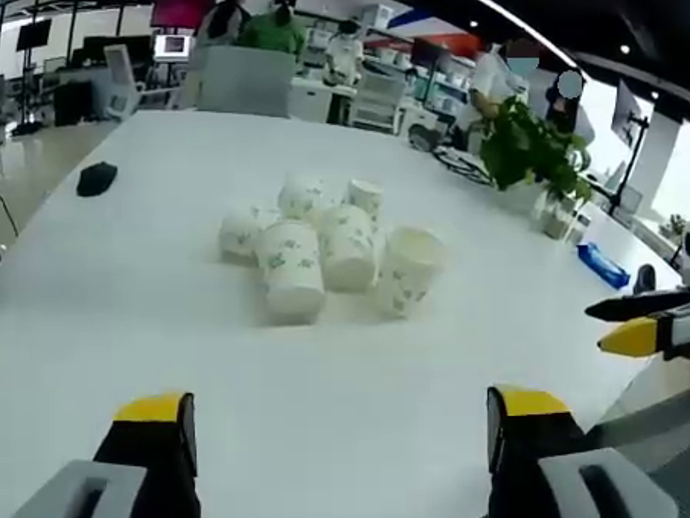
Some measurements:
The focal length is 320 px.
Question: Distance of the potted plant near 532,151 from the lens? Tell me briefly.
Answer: Looks like 26.8 in.

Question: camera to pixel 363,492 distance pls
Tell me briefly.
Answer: The depth is 7.5 in.

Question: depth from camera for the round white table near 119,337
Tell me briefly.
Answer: Roughly 9.4 in.

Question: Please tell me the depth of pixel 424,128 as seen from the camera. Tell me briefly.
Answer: Maybe 44.3 in.

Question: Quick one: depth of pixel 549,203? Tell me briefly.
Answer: 30.3 in from the camera.

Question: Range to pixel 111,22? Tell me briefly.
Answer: It's about 105.7 in away.

